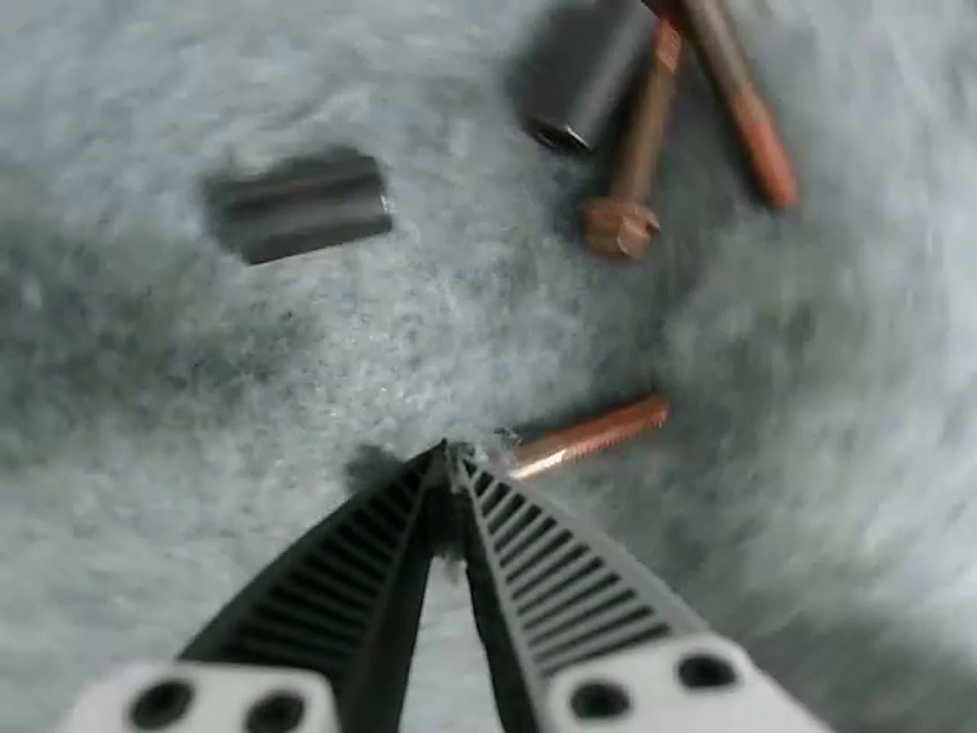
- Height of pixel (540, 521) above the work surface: 0.065 meters
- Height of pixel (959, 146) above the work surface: 0.000 meters
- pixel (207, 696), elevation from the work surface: 0.097 meters
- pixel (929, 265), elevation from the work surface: 0.000 meters
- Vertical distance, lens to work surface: 0.169 meters
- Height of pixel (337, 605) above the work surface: 0.078 meters
